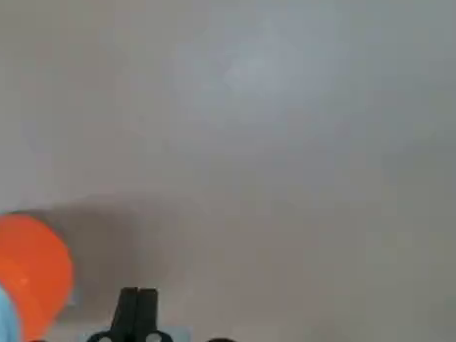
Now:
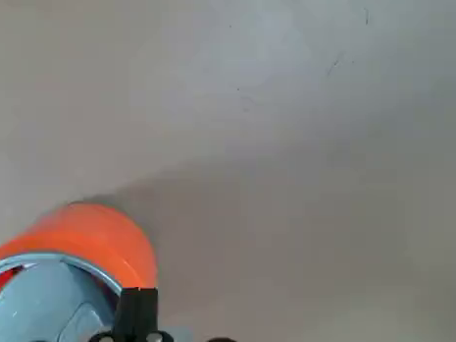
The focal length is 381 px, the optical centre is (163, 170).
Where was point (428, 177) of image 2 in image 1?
[321, 237]
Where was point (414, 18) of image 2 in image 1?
[328, 99]
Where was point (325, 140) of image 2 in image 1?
[236, 192]
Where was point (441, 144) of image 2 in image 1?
[337, 211]
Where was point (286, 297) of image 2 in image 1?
[184, 319]
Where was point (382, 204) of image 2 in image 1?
[279, 254]
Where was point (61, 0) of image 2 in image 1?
[28, 40]
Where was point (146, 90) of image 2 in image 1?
[89, 127]
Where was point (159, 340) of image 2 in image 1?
on the gripper
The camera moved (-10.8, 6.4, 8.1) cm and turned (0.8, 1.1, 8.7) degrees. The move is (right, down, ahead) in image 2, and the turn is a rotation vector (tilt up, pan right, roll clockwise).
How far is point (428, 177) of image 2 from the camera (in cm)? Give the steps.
In image 1: (321, 237)
Lens distortion: small
Corrected for the turn = (321, 237) rotated by (-0.8, -1.1, -8.7) degrees = (321, 218)
Disparity in x = 321 - 428 = -107 px
Pixels from centre = 321 - 163 = 158 px
Depth = (focal length × move right - pixels from centre × move ahead) / disparity = (381 × (-10.8) - 158 × 8.1) / (-107) = (-4114.8 - 1279.8) / (-107) = -5394.6 / (-107) = 50.4 cm
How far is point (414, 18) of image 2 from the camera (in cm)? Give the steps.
In image 1: (328, 99)
Lens distortion: small
Corrected for the turn = (328, 99) rotated by (-0.8, -1.1, -8.7) degrees = (307, 82)
Disparity in x = 307 - 414 = -107 px
Pixels from centre = 307 - 163 = 144 px
Depth = (focal length × move right - pixels from centre × move ahead) / disparity = (381 × (-10.8) - 144 × 8.1) / (-107) = (-4114.8 - 1166.4) / (-107) = -5281.2 / (-107) = 49.4 cm
